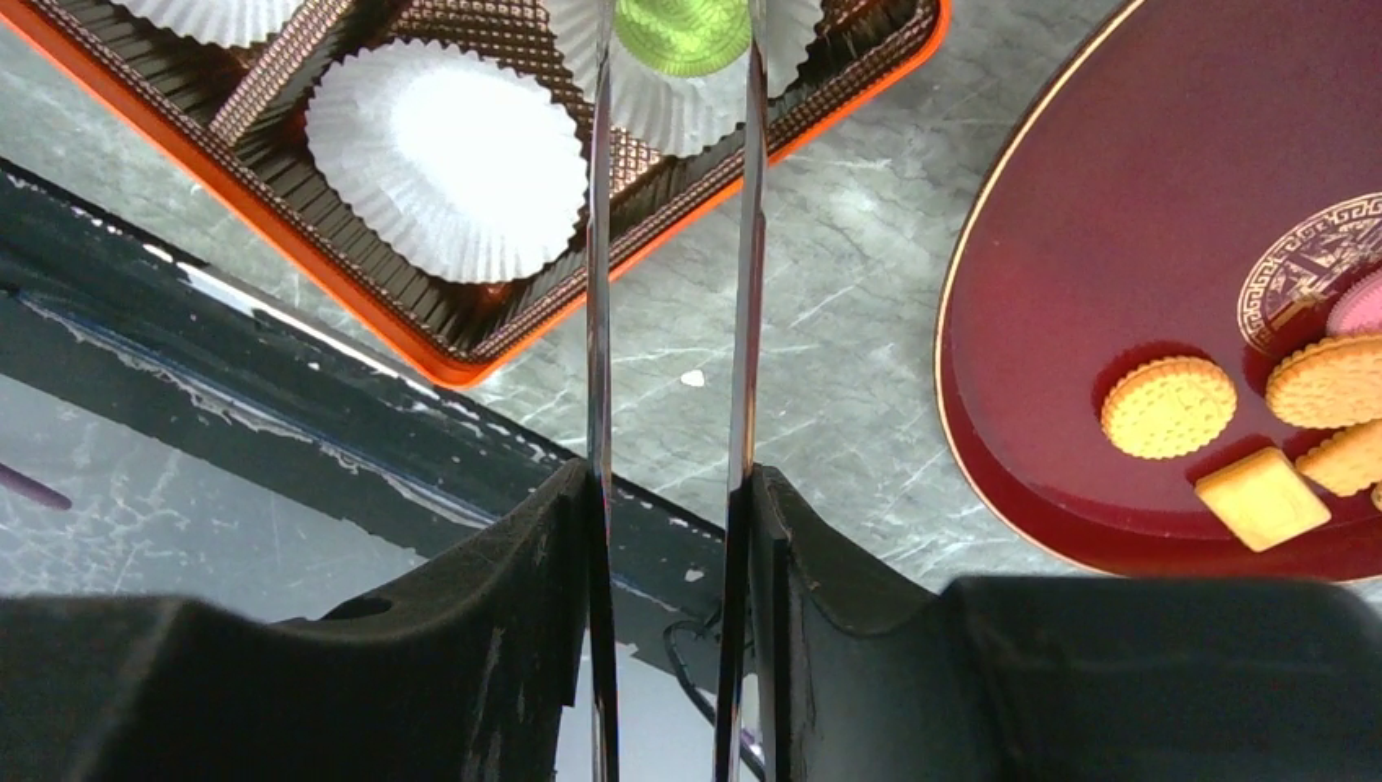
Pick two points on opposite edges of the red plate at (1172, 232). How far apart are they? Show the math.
Actual size ~ 14.4 cm
Opposite edges: (946, 289), (1342, 289)
Size in pixels = 1342 - 946 = 396 px
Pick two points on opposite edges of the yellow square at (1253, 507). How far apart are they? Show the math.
Actual size ~ 3.6 cm
Opposite edges: (1229, 527), (1297, 473)
Size in pixels = sqrt((1297 - 1229)**2 + (527 - 473)**2) = 87 px
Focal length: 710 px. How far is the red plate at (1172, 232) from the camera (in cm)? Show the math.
Distance = focal length * actual size / size in pixels = 710 * 14.4 / 396 = 25.8 cm
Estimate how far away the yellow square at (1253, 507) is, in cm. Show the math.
Distance = focal length * actual size / size in pixels = 710 * 3.6 / 87 = 29.4 cm
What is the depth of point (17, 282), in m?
0.309
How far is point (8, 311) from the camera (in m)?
0.315
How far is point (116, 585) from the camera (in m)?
0.445
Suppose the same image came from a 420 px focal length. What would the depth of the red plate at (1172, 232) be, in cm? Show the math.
Distance = focal length * actual size / size in pixels = 420 * 14.4 / 396 = 15.3 cm
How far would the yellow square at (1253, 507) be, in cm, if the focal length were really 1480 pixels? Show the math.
Distance = focal length * actual size / size in pixels = 1480 * 3.6 / 87 = 61.2 cm
